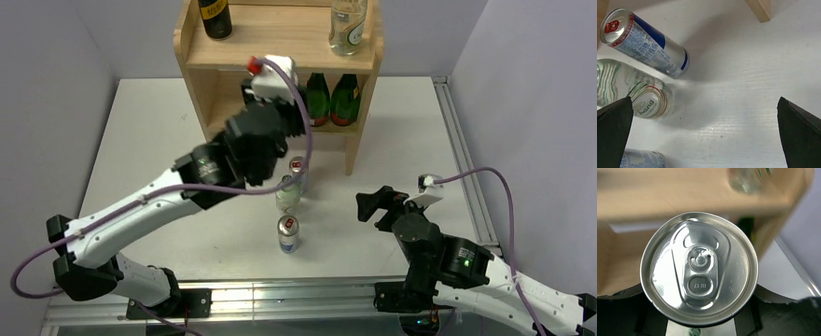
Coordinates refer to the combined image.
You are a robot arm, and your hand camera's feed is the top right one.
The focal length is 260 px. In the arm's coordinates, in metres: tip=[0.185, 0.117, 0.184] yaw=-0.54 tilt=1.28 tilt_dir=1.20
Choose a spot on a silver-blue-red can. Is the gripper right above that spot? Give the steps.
Silver-blue-red can: at (646, 43)
Where the gripper would land: (786, 137)
Error right in the picture: about -0.143 m
Error up in the picture: about 0.117 m
Picture right, in the arm's axes = (cos(yaw), sin(yaw)) = (cos(-0.54), sin(-0.54)) = (0.858, -0.514)
Picture up, in the arm's axes = (-sin(yaw), cos(yaw)) = (0.514, 0.858)
Move = error right * picture right + error up * picture up = -0.143 * (0.858, -0.514) + 0.117 * (0.514, 0.858) = (-0.063, 0.174) m
Goal = tip + move = (0.185, 0.117) + (-0.063, 0.174) = (0.122, 0.291) m
Length of the move = sqrt((-0.063)^2 + 0.174^2) = 0.185 m
Lined up (within 0.02 m)? 0.185 >= 0.02, so no
